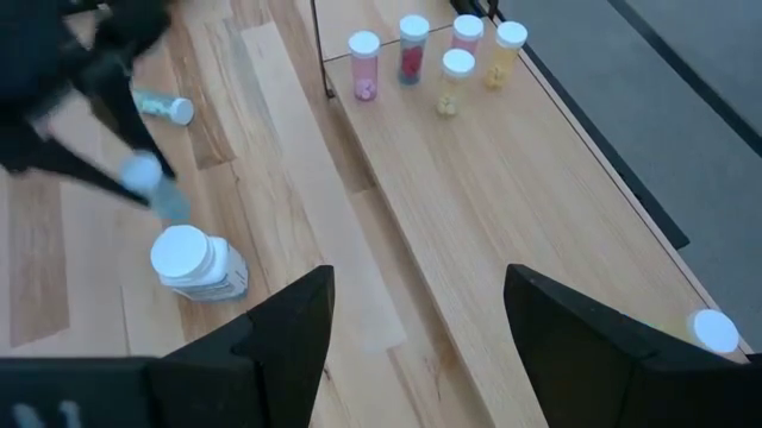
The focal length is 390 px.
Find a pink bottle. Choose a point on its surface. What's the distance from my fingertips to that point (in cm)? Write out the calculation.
Where the fingertips would meet: pixel (425, 282), depth ≈ 10.9 cm
Pink bottle: pixel (363, 41), depth ≈ 32.8 cm
Ahead = object depth − fingertip depth = 32.8 − 10.9 = 21.9 cm
Right of the fingertips ≈ -3.1 cm
Down from the fingertips ≈ -16.8 cm
Total distance = √(ahead² + right² + down²) = √(21.9² + (-3.1)² + (-16.8)²) = 27.8 cm
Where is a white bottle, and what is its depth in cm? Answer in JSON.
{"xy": [199, 265], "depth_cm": 26.9}
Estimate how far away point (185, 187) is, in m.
0.39
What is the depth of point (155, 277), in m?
0.35
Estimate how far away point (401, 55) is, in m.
0.36
